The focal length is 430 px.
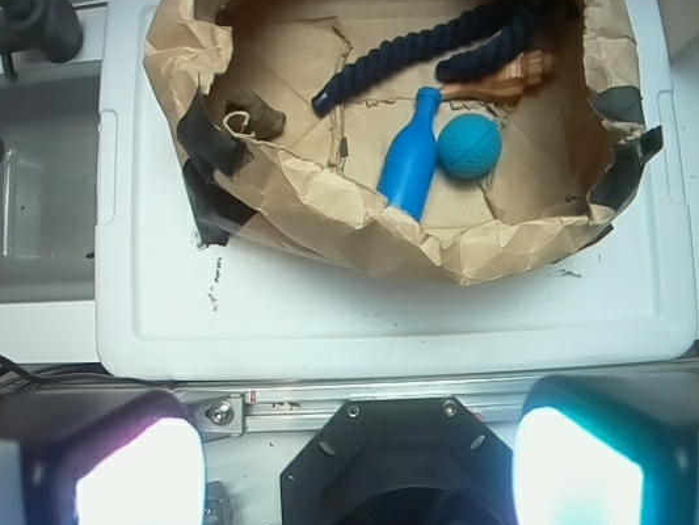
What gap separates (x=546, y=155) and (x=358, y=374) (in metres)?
0.195

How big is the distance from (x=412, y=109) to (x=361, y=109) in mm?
35

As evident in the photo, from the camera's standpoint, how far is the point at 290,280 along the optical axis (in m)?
0.298

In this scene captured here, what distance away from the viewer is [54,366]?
312 millimetres

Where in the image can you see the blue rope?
[412, 53]

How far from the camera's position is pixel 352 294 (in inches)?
11.70

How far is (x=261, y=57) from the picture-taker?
0.303 m

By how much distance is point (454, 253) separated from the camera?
203 millimetres

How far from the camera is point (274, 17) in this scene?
304 mm

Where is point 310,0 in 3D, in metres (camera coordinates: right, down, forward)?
(-0.028, -0.188, 0.303)

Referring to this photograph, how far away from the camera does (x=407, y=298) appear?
29.7 centimetres

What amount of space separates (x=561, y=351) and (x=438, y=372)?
8.7cm

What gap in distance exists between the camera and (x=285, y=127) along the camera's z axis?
299 millimetres

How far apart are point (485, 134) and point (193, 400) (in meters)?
0.265

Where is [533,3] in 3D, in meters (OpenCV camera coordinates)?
(0.125, -0.176, 0.284)
